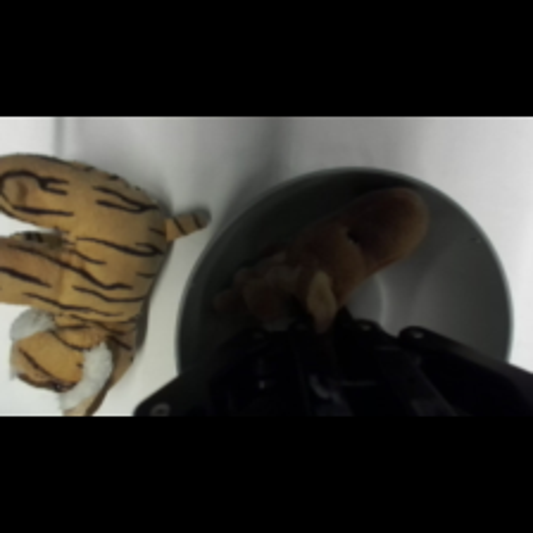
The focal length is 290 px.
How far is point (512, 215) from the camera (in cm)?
21.3
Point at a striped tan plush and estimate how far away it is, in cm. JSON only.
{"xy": [74, 267], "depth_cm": 14.1}
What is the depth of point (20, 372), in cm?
15.9
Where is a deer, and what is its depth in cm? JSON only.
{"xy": [327, 255], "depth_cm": 13.3}
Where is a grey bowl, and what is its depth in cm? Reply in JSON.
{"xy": [469, 279], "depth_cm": 17.3}
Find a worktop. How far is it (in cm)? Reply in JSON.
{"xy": [251, 148], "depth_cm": 19.4}
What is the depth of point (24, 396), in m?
0.20
